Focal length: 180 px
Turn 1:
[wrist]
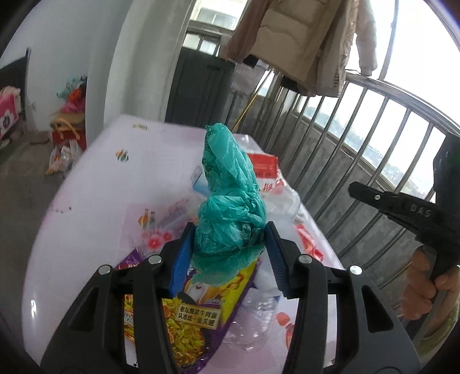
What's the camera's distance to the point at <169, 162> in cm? 42.3
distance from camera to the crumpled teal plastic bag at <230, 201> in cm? 10.8
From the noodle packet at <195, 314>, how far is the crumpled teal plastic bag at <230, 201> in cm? 14.0
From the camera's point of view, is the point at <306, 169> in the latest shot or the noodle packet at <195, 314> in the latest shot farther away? point at <306, 169> in the latest shot
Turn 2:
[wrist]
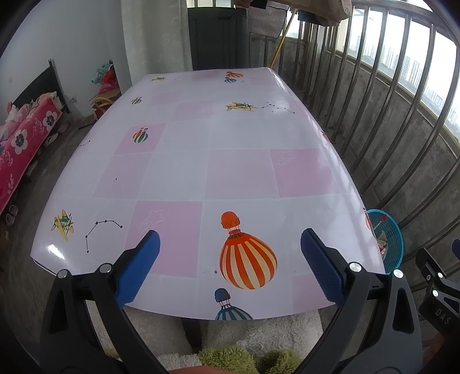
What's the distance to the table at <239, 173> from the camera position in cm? 25.4
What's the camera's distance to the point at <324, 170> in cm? 25.3
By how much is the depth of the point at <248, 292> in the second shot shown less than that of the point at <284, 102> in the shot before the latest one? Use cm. 129.6
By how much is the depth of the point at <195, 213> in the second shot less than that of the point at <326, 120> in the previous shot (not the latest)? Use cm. 79.3
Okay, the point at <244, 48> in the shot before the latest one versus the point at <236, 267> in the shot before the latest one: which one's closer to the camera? point at <236, 267> in the shot before the latest one
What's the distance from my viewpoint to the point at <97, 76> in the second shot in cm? 94.3
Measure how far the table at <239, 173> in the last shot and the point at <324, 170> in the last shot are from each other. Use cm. 13.7
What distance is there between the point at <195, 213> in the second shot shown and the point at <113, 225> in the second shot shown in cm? 11.9
